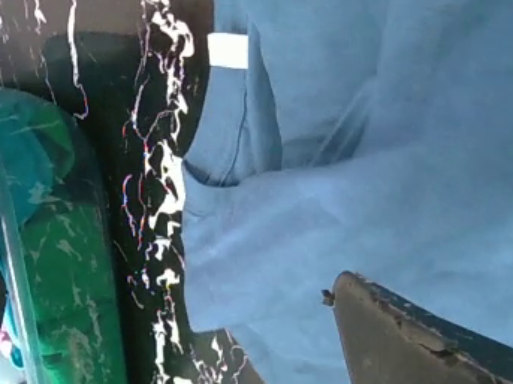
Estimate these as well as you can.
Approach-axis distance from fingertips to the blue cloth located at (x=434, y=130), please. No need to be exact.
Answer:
Approximately 2 inches.
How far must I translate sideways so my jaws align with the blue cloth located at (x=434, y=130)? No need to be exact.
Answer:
Right 3 inches.
